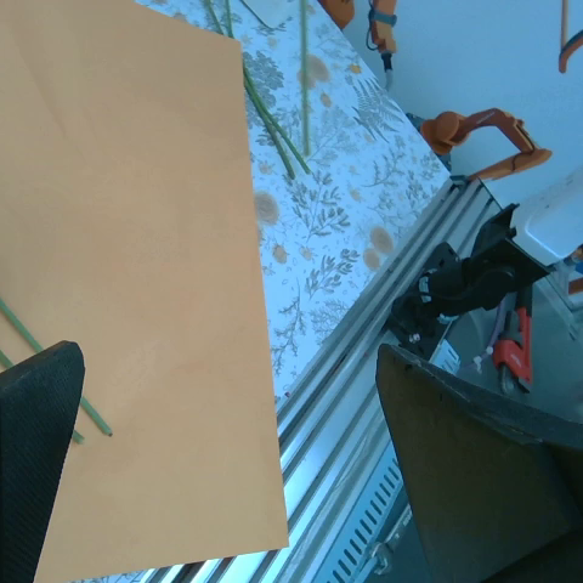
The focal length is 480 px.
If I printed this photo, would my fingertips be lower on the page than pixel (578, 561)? No.
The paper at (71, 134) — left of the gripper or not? Yes
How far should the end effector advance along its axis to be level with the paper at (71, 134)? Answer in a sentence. Counting only the direction the gripper points, the paper at (71, 134) is ahead of the jaw tips by 30.1 centimetres.
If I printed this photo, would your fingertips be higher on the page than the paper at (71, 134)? No.
